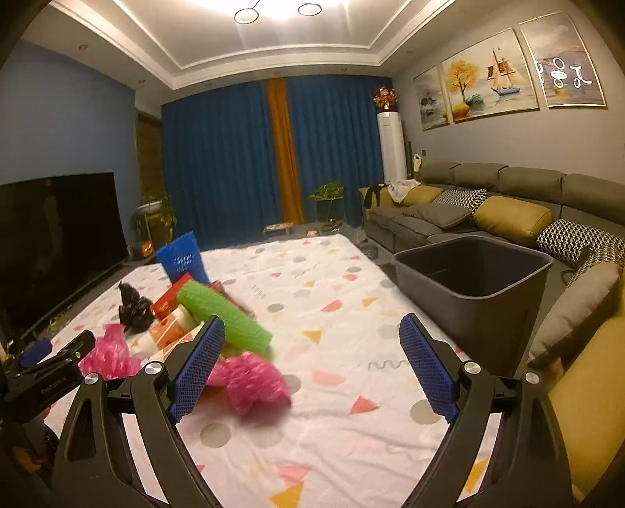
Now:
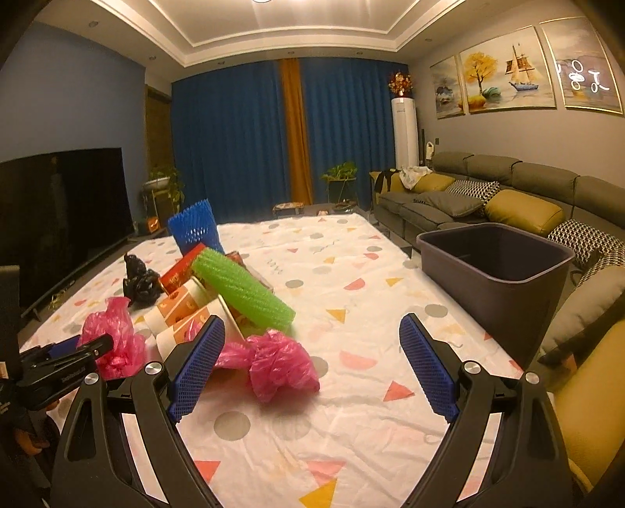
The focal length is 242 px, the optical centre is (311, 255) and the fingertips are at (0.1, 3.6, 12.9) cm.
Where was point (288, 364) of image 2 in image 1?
[260, 381]
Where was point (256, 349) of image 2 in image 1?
[232, 369]
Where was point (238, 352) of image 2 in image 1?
[219, 371]
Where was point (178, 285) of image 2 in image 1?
[168, 313]
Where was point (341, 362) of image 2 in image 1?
[313, 379]
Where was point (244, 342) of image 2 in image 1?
[223, 363]
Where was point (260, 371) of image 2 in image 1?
[236, 387]
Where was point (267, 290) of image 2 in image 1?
[246, 316]
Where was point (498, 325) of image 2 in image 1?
[471, 338]
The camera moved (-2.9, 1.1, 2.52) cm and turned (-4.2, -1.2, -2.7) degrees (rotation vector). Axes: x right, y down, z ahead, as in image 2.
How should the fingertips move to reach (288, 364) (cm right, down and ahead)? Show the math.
In image 1: (260, 381)
Lens distortion: too large to triangulate
Depth by eye ≈ 17.5 cm
Right of the camera ≈ -1.8 cm
Down from the camera ≈ 8.5 cm
Offset = (right, down, depth) - fingertips = (-1.8, 8.5, 17.5) - (0.1, 3.6, 12.9) = (-1.9, 4.9, 4.6) cm
Between the fingers? no
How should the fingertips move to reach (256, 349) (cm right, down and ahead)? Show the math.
In image 1: (232, 369)
Lens distortion: too large to triangulate
Depth by eye ≈ 18.1 cm
Right of the camera ≈ -4.5 cm
Down from the camera ≈ 7.6 cm
Offset = (right, down, depth) - fingertips = (-4.5, 7.6, 18.1) - (0.1, 3.6, 12.9) = (-4.6, 4.0, 5.2) cm
Between the fingers? no
